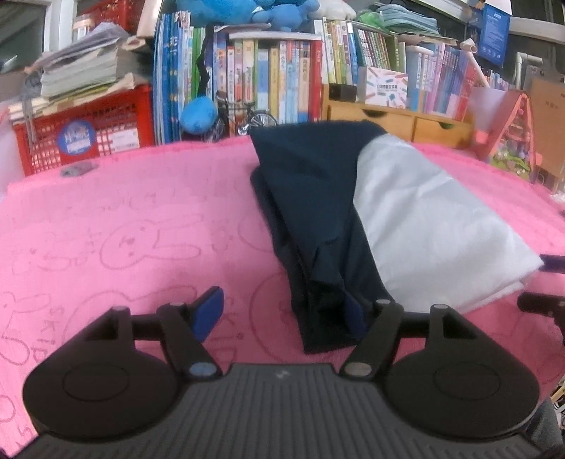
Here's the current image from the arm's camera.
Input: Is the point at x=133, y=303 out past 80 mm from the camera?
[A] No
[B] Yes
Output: [B] Yes
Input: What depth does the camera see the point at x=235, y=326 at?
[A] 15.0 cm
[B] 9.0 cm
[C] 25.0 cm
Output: [A] 15.0 cm
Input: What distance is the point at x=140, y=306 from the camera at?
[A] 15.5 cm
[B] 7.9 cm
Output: [A] 15.5 cm
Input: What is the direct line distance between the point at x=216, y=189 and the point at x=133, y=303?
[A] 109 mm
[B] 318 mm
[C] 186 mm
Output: [C] 186 mm
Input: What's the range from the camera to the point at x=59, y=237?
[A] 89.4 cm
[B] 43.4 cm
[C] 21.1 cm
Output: [C] 21.1 cm
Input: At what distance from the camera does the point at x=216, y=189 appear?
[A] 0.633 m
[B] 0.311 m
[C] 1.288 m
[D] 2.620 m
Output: [B] 0.311 m
